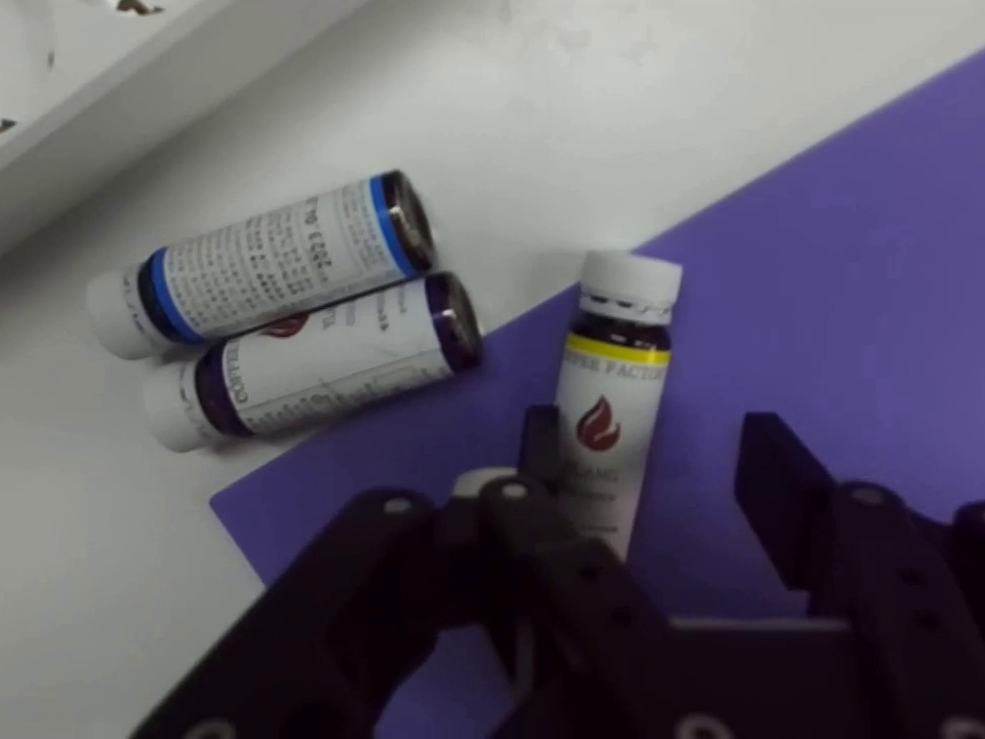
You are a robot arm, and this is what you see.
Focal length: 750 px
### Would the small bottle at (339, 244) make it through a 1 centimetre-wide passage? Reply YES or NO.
NO

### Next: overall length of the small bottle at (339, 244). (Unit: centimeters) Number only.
8.0

